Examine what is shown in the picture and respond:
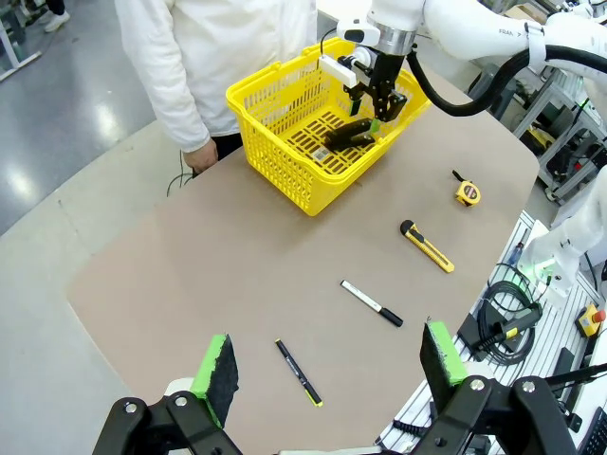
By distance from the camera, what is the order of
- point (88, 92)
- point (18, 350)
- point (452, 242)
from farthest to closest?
point (88, 92) → point (18, 350) → point (452, 242)

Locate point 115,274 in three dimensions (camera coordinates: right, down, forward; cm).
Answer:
(-34.3, 7.8, 56.5)

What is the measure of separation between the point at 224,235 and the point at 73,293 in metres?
0.315

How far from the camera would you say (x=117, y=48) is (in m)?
2.072

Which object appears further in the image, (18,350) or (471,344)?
(18,350)

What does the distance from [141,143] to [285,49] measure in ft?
4.349

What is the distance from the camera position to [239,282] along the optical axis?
598mm

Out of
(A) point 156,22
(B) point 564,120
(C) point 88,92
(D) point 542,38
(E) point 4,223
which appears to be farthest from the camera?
(B) point 564,120

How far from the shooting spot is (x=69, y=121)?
1.713m

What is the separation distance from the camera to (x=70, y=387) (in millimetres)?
1115

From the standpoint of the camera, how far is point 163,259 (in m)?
0.593

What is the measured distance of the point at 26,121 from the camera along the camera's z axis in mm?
1672

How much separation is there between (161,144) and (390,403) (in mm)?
1684

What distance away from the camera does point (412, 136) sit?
0.824 meters

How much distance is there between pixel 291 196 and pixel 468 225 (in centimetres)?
41.4

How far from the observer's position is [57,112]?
173.6 centimetres

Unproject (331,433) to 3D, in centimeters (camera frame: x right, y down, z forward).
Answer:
(4.9, 33.7, 50.5)

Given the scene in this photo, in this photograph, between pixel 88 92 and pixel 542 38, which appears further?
pixel 88 92

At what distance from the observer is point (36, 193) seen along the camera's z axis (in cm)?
147.3

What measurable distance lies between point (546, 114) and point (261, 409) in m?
2.933

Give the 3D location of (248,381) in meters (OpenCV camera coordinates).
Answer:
(-0.087, 0.246, 0.525)

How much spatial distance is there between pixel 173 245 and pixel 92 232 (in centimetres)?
113.0

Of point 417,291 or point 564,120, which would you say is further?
point 564,120
